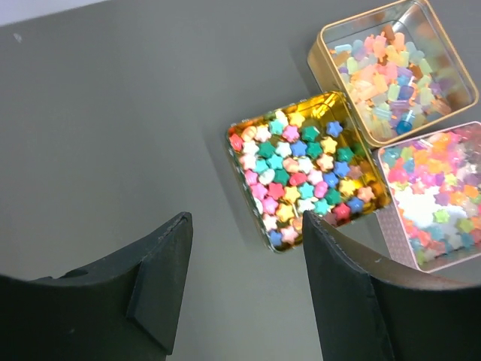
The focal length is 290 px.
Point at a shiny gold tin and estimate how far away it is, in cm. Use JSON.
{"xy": [411, 18], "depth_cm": 45.5}
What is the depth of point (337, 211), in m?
0.40
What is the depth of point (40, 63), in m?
0.41
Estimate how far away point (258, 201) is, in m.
0.39
